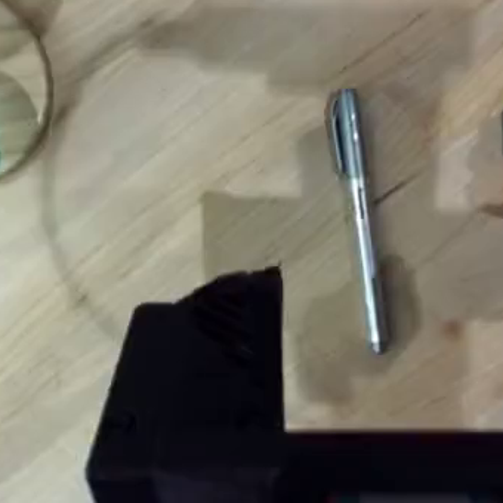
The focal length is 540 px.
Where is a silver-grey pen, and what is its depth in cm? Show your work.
Position in the image: (342, 105)
Opposite edges: (339, 92), (383, 351)
Size in the image = sqrt((383 - 339)^2 + (351 - 92)^2) = 263 px
Physical size: about 14.0 cm
Distance from the camera = focal length * physical size / size in the image = 540 * 14.0 / 263 = 28.7 cm
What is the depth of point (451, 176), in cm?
28.6
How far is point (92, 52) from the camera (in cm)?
27.3
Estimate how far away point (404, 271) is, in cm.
29.5
